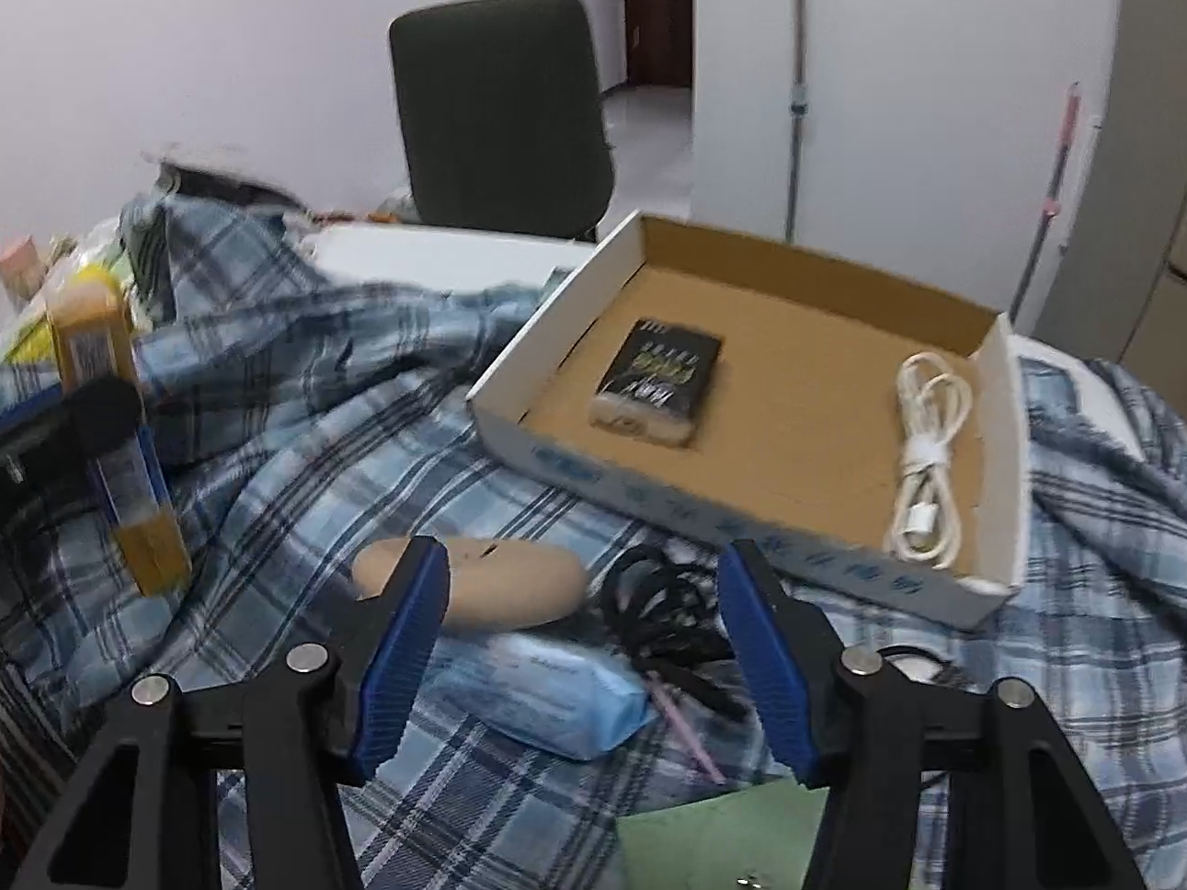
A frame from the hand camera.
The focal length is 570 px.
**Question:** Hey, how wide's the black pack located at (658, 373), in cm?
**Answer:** 4.9 cm

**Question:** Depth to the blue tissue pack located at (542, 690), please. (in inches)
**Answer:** 6.1 in

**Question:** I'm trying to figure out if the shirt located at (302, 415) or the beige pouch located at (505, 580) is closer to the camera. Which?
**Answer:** The beige pouch

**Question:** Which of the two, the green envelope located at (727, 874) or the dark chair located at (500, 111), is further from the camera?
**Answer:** The dark chair

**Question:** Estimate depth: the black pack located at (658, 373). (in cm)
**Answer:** 26.9 cm

